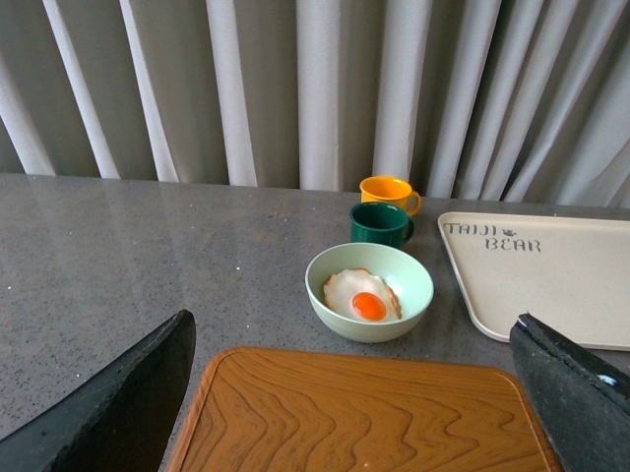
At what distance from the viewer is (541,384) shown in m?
0.087

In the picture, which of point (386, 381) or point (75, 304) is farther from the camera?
point (75, 304)

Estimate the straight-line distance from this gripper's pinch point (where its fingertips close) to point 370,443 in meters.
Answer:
0.248

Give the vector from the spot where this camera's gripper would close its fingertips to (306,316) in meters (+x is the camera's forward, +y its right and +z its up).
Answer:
(0.340, -0.018, -0.062)

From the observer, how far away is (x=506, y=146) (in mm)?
635

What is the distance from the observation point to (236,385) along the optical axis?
34.7cm

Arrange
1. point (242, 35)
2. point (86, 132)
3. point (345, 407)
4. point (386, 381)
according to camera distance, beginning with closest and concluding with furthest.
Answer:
point (345, 407) < point (386, 381) < point (242, 35) < point (86, 132)

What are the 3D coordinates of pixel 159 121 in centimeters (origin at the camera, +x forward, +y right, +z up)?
(64.3, -25.4, 19.8)

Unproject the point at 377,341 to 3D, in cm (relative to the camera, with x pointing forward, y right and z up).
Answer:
(37.7, 6.1, -9.6)

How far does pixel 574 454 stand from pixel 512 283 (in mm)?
461

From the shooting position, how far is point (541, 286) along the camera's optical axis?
1.612ft

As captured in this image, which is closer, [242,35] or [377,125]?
[242,35]

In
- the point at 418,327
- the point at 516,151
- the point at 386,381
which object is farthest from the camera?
the point at 516,151

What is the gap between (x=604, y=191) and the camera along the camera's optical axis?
67.0 cm

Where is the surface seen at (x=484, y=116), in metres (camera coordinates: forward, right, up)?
(0.613, 0.268, 0.197)

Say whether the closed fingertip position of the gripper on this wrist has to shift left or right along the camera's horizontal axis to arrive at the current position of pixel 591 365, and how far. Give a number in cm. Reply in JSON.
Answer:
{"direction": "right", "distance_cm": 4.6}

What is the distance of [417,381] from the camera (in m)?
0.356

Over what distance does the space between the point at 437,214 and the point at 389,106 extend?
19.1 centimetres

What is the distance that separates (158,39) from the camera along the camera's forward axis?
0.583 m

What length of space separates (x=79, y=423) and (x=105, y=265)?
517 mm

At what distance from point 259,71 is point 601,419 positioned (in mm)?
633

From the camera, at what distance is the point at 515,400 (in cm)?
34.1

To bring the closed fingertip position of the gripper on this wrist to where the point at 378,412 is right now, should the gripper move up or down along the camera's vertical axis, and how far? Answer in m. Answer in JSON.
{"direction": "down", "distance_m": 0.122}

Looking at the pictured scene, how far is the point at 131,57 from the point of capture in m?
0.644

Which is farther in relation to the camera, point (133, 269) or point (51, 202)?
point (51, 202)

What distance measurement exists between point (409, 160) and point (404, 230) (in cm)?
20.9

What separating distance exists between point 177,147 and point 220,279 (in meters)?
0.312
